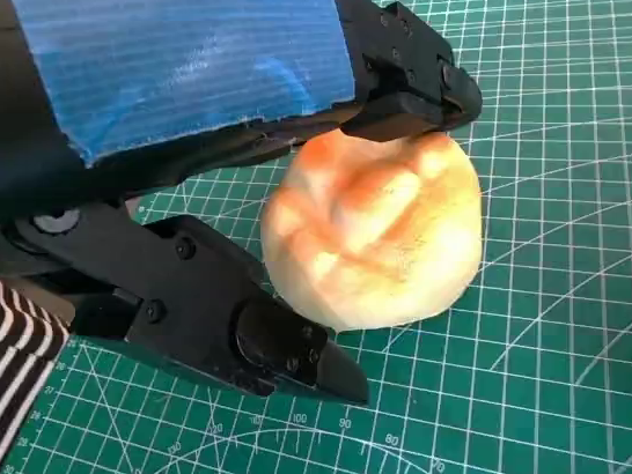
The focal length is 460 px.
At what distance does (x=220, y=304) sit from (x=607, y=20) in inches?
9.01

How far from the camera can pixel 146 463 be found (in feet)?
0.535

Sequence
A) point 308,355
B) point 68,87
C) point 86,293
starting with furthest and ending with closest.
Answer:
point 308,355, point 86,293, point 68,87

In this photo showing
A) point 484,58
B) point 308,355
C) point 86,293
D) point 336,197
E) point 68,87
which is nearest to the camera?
point 68,87

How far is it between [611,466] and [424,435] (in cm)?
5.2

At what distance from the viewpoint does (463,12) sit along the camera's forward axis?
9.35 inches

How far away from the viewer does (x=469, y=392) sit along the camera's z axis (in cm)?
14.5

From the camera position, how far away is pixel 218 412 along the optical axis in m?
0.165

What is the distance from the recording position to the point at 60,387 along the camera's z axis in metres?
0.187

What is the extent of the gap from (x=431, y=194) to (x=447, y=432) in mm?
75

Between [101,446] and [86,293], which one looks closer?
[86,293]

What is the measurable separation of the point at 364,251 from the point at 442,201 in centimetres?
2.8

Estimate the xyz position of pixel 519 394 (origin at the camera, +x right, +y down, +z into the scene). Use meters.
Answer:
(0.064, 0.050, 0.141)

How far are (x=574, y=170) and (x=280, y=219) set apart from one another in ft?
0.385

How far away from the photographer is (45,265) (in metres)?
0.068

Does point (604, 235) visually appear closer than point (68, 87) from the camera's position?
No

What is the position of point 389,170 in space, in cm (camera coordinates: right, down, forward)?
(2.2, -2.0, 13.7)

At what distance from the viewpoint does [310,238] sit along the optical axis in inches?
5.60

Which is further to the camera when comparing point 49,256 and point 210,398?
point 210,398

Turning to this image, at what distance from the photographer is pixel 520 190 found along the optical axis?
176mm

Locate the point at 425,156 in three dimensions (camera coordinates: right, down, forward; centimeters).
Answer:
(3.4, -2.5, 13.9)

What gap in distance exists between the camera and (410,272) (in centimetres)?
13.5

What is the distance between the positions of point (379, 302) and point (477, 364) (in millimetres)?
42
